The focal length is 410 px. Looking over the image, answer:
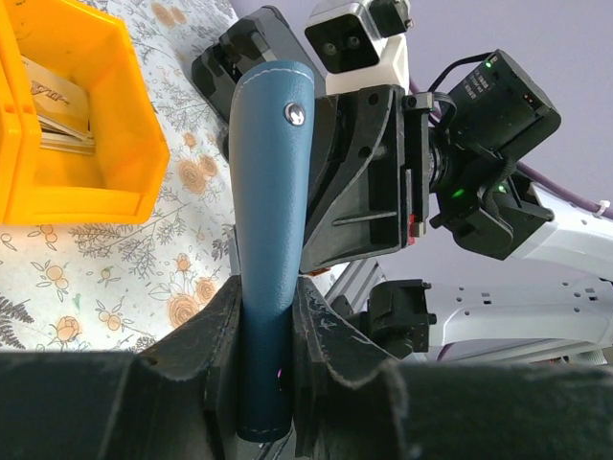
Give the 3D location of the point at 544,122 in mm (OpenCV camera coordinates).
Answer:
(162, -74, 293)

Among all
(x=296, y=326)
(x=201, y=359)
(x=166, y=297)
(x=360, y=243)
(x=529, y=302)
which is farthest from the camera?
(x=529, y=302)

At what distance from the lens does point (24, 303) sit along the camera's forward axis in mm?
273

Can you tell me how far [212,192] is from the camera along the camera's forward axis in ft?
1.643

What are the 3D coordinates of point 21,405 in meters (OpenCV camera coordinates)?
(-0.021, 0.013, 0.029)

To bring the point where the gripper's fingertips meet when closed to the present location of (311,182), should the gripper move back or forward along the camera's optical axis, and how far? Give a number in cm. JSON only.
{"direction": "forward", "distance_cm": 10.2}

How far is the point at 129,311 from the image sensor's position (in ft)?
1.119

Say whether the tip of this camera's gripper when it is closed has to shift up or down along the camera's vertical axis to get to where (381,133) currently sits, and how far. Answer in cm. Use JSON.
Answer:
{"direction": "up", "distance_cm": 7.5}

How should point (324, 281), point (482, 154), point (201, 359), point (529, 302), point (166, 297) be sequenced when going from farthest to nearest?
point (324, 281) > point (529, 302) > point (166, 297) > point (482, 154) > point (201, 359)

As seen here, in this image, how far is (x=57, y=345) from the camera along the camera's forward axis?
28.1 cm

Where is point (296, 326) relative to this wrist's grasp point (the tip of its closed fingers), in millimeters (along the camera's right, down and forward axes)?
(11, 2, -52)

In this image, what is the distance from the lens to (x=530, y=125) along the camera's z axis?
0.296 metres

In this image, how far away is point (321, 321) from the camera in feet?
0.322

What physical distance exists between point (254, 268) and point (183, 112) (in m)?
0.457

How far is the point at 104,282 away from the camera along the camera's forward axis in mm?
332

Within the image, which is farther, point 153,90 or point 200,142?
point 200,142

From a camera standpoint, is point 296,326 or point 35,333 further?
point 35,333

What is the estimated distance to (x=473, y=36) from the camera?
26.74 inches

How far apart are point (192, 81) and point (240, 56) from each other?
0.272 ft

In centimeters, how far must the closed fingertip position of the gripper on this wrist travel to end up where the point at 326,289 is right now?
50.0

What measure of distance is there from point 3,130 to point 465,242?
0.342 metres

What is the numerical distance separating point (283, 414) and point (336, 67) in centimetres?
24.1

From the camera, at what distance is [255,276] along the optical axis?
0.111 metres

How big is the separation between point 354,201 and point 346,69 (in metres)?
0.100

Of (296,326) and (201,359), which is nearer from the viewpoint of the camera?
(201,359)

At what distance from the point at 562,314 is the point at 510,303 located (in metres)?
0.049

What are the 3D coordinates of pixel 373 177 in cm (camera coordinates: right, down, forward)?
(4.0, -3.2, 25.8)
